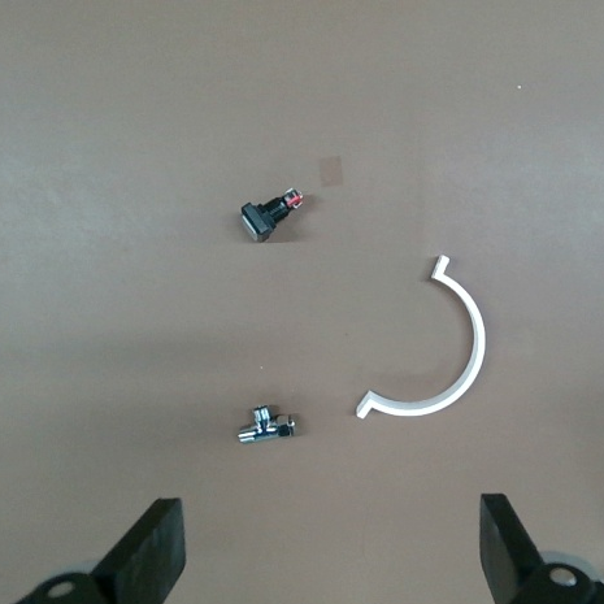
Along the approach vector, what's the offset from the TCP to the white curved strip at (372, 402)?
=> Roughly 375 millimeters.
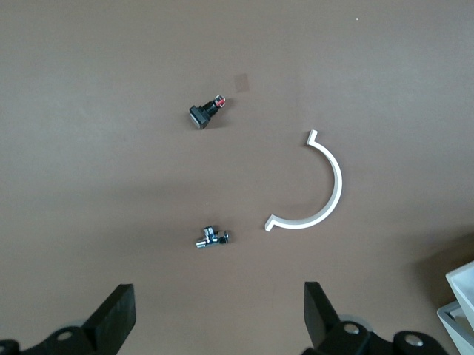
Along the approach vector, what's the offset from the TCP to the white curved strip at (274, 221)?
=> Roughly 347 millimeters.
